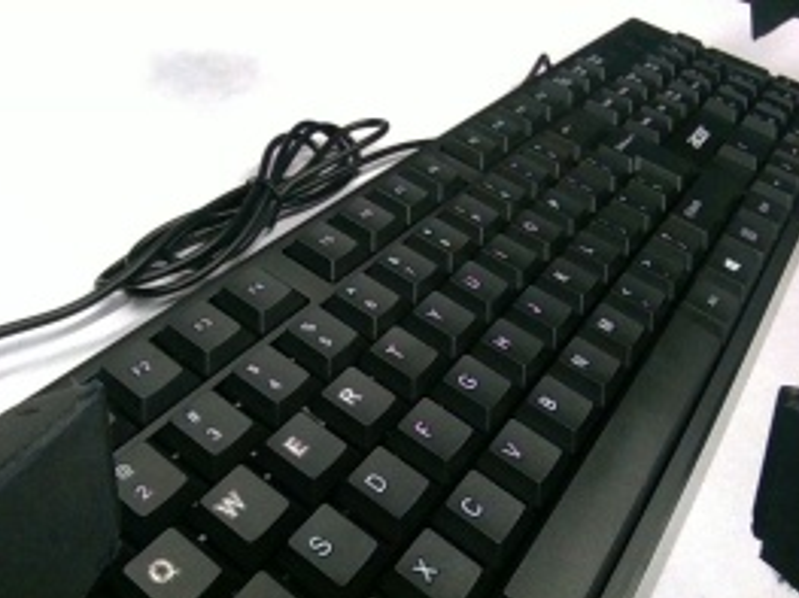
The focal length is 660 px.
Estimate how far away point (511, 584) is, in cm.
13.0
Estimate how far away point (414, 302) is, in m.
0.18
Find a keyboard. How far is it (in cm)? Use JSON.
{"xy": [414, 408], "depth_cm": 15.5}
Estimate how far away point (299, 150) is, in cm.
24.8
